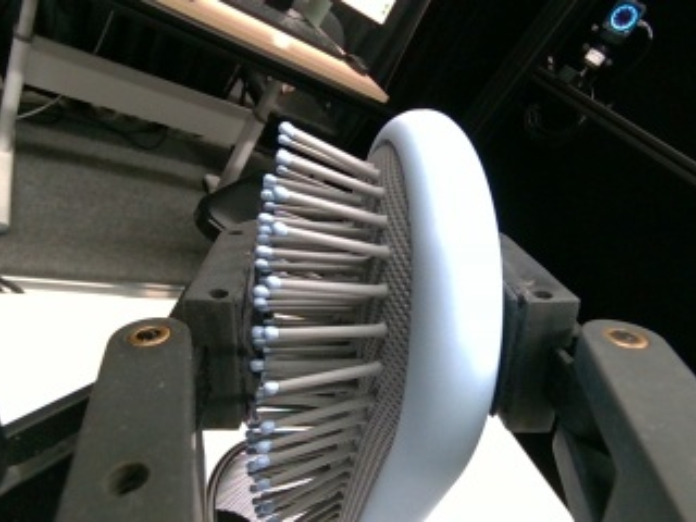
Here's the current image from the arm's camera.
which one closer to camera, point (x=227, y=420) or point (x=629, y=218)?
point (x=227, y=420)
From the camera's point of view, how much farther is point (x=557, y=159) than point (x=523, y=314) (millimeters)? Just the number.
1194
Which one is more distant from the lens: point (x=344, y=464) or point (x=159, y=94)?
point (x=159, y=94)
